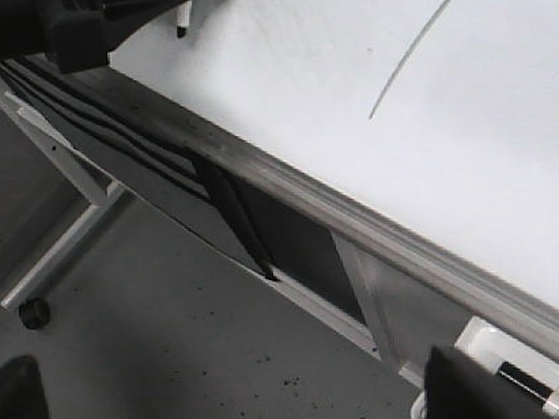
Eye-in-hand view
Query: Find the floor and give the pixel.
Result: (172, 357)
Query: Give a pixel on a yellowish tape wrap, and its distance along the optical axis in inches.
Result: Not in the image.
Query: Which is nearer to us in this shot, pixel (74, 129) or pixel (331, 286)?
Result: pixel (331, 286)
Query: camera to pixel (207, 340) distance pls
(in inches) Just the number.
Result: 49.9
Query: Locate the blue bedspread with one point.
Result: Blue bedspread not visible.
